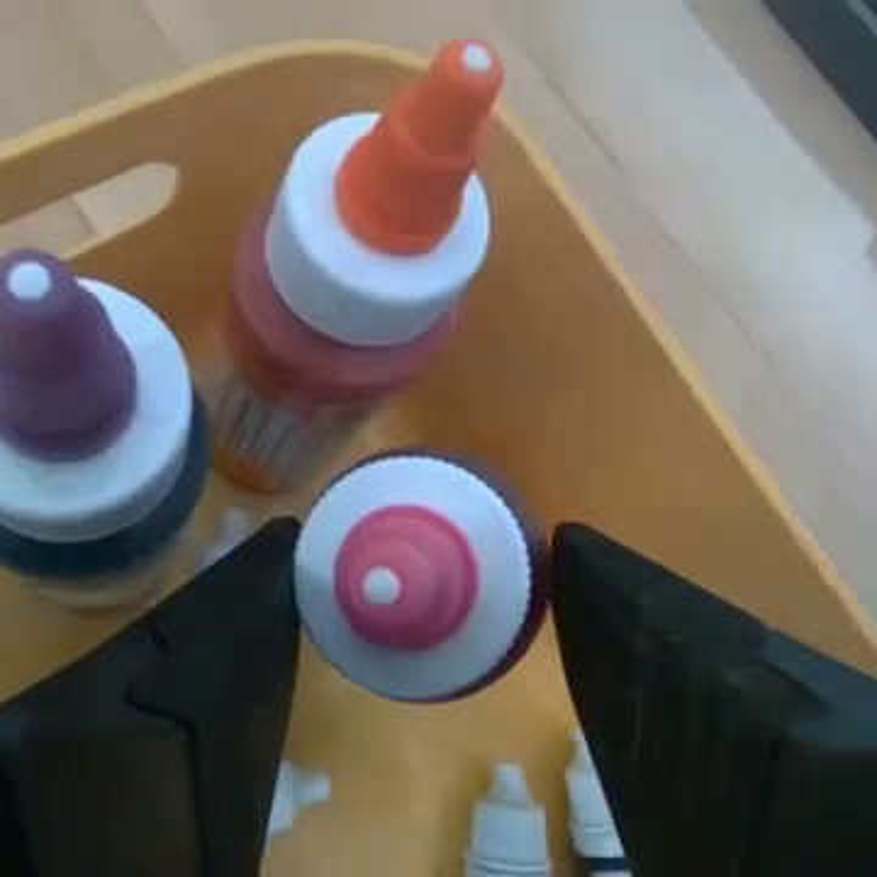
Would you need to slide right to line up with the bottle at (62, 403)? (yes/no) no
To aim at the cap at (408, 169), where should the TCP go, across and up or down? (in meters) Use a full sentence. To center the cap at (408, 169) on the tool axis, the gripper moves 0.004 metres left and 0.053 metres up.
Along the gripper frame's vertical axis, how far is the bottle at (62, 403) from where the gripper points? (in meters) Use a full sentence. According to the wrist camera, the bottle at (62, 403) sits relative to the claw's center line at 0.032 metres up.
